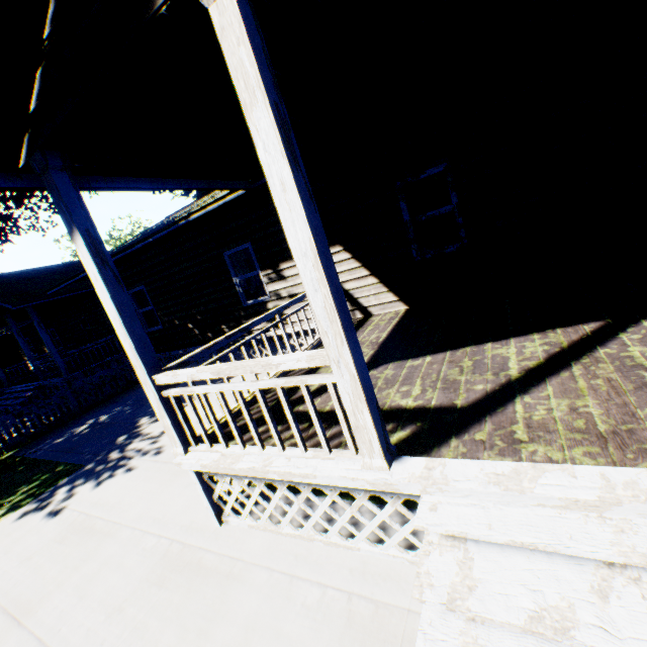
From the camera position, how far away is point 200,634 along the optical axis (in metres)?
2.84

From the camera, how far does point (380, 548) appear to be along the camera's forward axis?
296cm

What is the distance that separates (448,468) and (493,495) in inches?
13.0

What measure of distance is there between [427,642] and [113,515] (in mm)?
5099

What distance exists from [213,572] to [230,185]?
5783 mm

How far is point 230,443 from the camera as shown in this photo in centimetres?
387

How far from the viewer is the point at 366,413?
7.89 feet

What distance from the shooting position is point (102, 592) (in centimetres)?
362

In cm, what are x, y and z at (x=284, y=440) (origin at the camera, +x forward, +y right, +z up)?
(354, -43, -128)

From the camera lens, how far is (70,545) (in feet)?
15.1

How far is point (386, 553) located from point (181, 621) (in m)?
2.02

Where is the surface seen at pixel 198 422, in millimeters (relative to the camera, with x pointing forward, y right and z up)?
(3562, -1375, -1085)

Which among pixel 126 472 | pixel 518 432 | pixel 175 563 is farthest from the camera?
pixel 126 472

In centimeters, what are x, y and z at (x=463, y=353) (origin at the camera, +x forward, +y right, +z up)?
(416, 180, -38)

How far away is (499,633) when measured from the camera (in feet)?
5.74

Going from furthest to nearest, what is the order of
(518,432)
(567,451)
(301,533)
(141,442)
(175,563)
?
(141,442) → (175,563) → (301,533) → (518,432) → (567,451)

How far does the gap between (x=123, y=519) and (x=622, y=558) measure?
575cm

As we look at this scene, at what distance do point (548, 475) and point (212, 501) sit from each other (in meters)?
3.61

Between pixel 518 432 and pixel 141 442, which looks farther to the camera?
pixel 141 442

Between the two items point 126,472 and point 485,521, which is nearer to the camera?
point 485,521

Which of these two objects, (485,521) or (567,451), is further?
(567,451)

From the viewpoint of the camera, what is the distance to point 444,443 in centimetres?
269

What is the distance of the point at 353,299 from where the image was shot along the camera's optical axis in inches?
304
